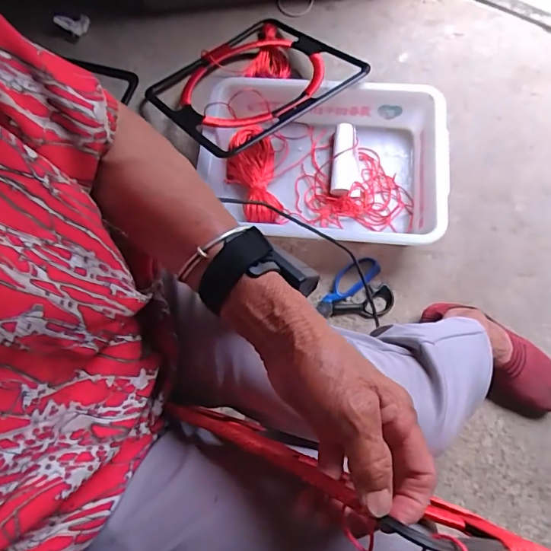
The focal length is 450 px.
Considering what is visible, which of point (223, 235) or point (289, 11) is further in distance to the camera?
point (289, 11)

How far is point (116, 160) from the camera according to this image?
1.039 feet

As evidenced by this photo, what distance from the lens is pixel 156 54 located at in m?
1.018

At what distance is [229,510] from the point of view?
339mm

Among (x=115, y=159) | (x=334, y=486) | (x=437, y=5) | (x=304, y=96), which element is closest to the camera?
(x=334, y=486)

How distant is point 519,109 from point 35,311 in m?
0.938

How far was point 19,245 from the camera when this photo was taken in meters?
0.246

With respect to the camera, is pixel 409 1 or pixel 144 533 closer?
pixel 144 533

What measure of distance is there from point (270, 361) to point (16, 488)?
168mm

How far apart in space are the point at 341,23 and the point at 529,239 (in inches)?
23.77

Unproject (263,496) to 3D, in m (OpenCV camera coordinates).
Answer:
(-0.009, 0.169, 0.345)

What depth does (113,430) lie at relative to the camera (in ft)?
1.108

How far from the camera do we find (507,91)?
89.0 cm

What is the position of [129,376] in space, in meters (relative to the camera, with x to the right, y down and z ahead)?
(-0.117, 0.081, 0.364)

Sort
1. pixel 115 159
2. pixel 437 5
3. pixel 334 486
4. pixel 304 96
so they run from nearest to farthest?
1. pixel 334 486
2. pixel 115 159
3. pixel 304 96
4. pixel 437 5

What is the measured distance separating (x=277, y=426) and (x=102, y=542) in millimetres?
161

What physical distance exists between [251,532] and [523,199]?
77.1cm

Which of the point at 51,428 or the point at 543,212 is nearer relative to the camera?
the point at 51,428

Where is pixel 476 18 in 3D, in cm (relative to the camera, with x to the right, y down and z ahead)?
(43.5, -55.7, 98.2)

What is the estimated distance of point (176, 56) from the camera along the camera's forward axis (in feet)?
3.276

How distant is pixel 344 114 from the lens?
0.875 metres

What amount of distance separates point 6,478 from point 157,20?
1019mm

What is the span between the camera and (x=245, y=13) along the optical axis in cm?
102.2
